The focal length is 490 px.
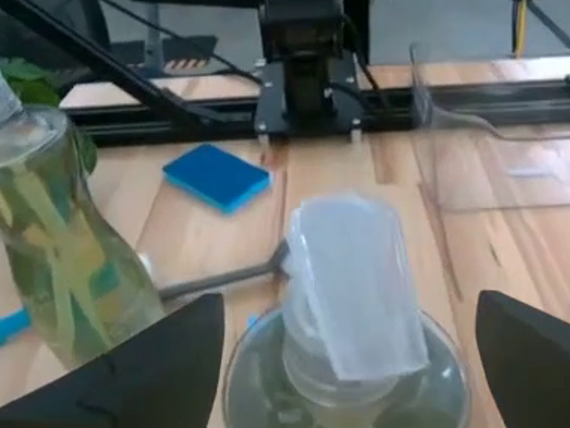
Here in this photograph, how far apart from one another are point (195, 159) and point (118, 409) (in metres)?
0.502

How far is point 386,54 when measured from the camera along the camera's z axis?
2.789 meters

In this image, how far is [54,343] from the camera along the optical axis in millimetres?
303

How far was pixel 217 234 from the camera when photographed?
18.17 inches

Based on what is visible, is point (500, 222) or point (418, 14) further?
point (418, 14)

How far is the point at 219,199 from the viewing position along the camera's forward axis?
0.488 m

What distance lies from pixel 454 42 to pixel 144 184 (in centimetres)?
274.8

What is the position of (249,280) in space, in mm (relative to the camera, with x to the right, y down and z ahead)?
(-30, 57, 413)

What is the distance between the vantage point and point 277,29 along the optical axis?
492 millimetres

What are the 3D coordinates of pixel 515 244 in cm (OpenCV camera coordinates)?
(20.1, 2.7, 41.1)

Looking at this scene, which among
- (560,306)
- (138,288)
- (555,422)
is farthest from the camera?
(560,306)

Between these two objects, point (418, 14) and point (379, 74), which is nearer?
point (379, 74)

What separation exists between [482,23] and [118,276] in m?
3.273

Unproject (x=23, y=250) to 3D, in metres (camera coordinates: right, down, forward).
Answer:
(-0.139, 0.020, 0.264)

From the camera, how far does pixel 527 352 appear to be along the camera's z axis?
8.2 cm

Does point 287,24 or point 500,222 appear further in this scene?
point 287,24

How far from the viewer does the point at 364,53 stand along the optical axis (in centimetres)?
139.8

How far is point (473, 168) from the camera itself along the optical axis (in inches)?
19.40

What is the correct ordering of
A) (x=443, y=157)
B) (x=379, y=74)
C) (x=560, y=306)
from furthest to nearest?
1. (x=379, y=74)
2. (x=443, y=157)
3. (x=560, y=306)

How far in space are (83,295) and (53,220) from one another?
0.050m

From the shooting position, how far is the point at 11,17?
0.541m

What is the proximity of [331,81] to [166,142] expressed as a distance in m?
0.211

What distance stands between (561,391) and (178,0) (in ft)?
3.425
